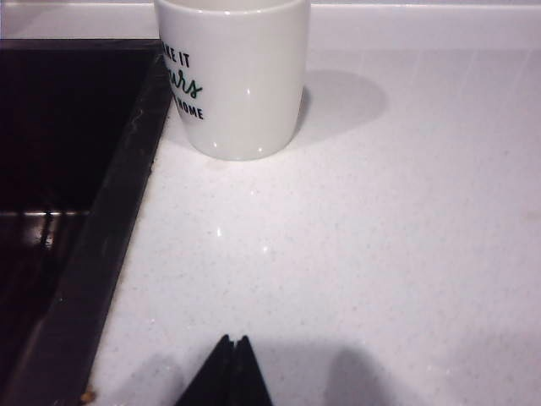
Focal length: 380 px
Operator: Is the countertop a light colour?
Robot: Yes, the countertop is a pale, whitish colour.
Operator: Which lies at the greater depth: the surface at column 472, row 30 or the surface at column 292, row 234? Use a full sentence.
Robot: Between the surface at column 292, row 234 and the surface at column 472, row 30, the one that lies farther from the camera is the surface at column 472, row 30.
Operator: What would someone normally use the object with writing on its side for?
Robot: It is normally used for drinking hot drinks such as coffee or tea.
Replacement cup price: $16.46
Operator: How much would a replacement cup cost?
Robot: $16.46
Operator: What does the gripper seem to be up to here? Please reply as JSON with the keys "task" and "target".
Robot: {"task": "possibly approaching an object to pick it up", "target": "mug"}
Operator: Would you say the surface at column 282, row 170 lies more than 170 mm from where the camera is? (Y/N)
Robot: Y
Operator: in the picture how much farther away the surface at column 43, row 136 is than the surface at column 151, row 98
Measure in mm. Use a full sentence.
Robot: From the viewpoint, the surface at column 43, row 136 is farther than the surface at column 151, row 98 by approximately 119 mm.
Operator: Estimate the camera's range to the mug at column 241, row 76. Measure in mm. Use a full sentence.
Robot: The camera sees the mug at column 241, row 76 at a depth of 208 mm.
